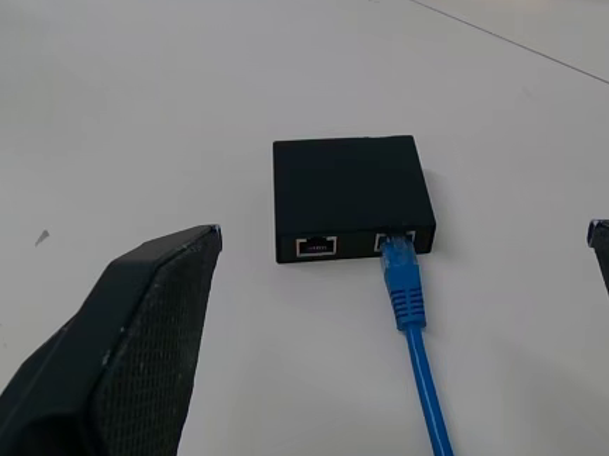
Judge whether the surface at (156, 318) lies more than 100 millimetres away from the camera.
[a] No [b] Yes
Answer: [a]
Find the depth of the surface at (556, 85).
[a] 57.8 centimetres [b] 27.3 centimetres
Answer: [b]
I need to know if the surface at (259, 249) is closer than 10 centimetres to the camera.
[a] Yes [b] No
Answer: [b]
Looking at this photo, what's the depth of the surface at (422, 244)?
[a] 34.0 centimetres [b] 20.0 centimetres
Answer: [b]
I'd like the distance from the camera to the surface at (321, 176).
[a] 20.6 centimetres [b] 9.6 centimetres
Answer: [a]
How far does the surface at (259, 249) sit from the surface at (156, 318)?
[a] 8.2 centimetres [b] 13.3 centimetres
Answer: [b]
